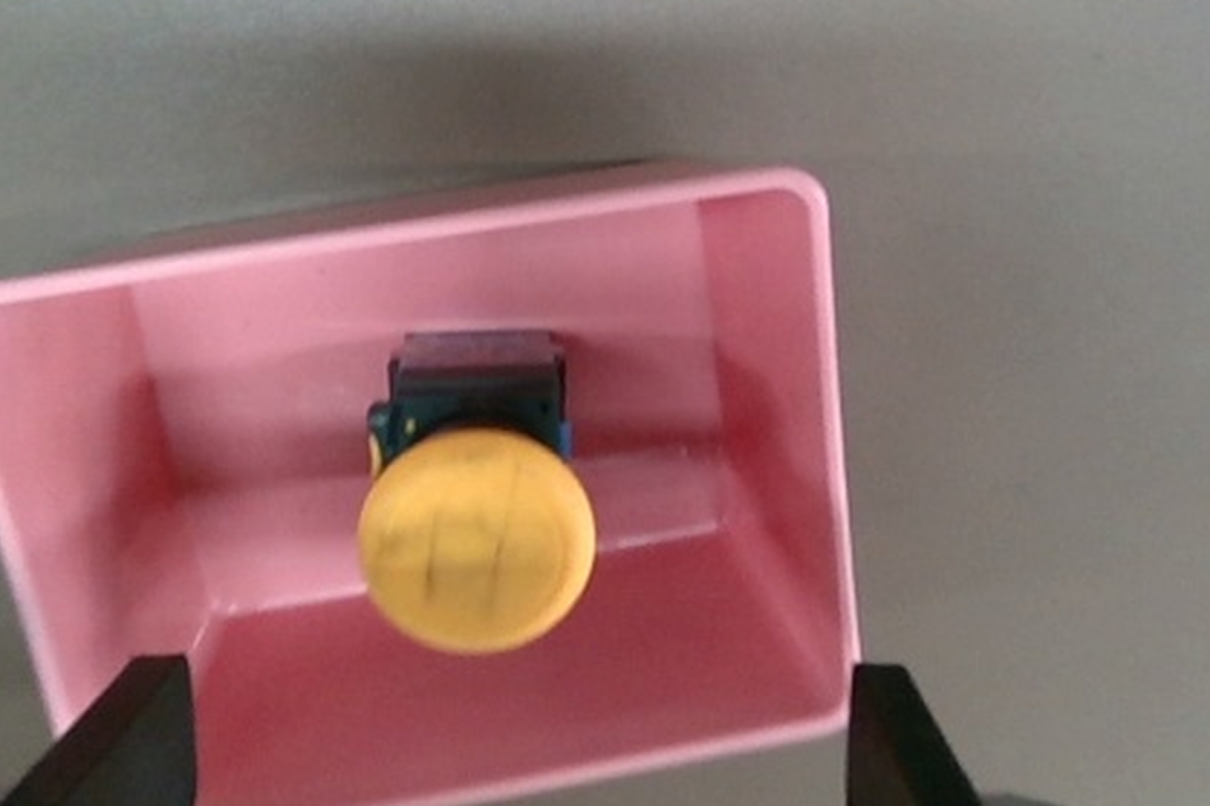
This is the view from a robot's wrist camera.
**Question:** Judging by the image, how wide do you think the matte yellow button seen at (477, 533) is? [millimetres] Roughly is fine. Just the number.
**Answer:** 38

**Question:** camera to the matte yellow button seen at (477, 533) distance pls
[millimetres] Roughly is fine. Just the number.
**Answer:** 180

